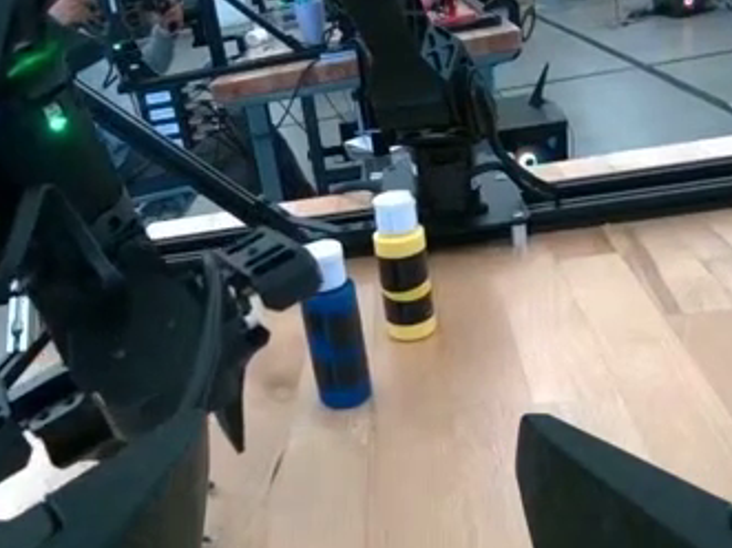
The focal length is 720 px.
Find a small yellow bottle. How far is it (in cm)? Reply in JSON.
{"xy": [408, 292], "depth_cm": 47.8}
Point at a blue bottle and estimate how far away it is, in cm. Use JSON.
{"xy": [330, 312], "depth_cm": 41.0}
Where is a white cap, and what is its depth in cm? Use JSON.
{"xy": [392, 204], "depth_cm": 45.7}
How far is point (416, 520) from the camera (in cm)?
34.3
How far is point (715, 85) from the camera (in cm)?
373.9
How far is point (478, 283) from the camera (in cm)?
55.1
